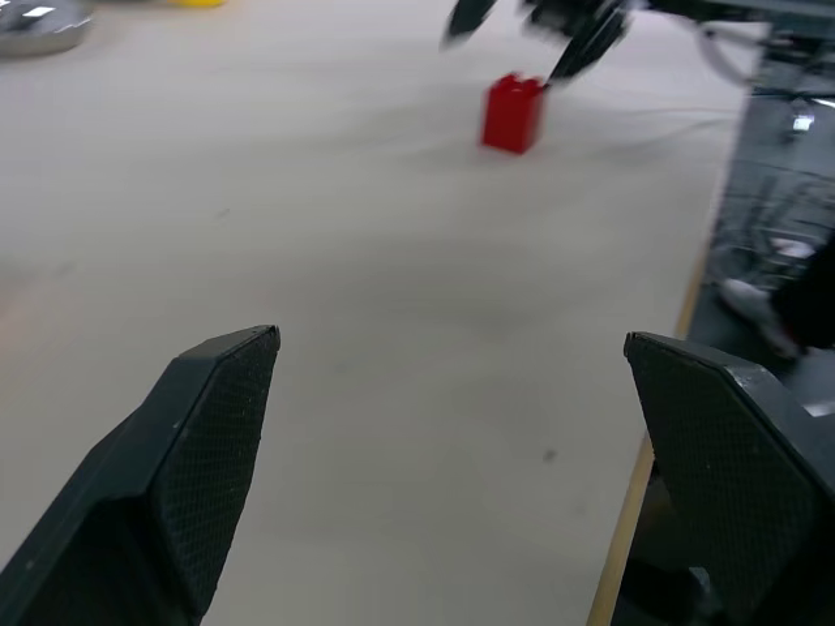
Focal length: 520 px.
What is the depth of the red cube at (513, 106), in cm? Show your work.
Real size ≈ 4.7 cm
Edges: (507, 150), (518, 77)
Apparent size = √((518 - 507)² + (150 - 77)²) = 74 px
Distance = focal length × real size / apparent size = 520 × 4.7 / 74 = 33.0 cm
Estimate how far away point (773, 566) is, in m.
0.062
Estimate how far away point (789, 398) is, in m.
0.069
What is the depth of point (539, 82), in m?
0.331
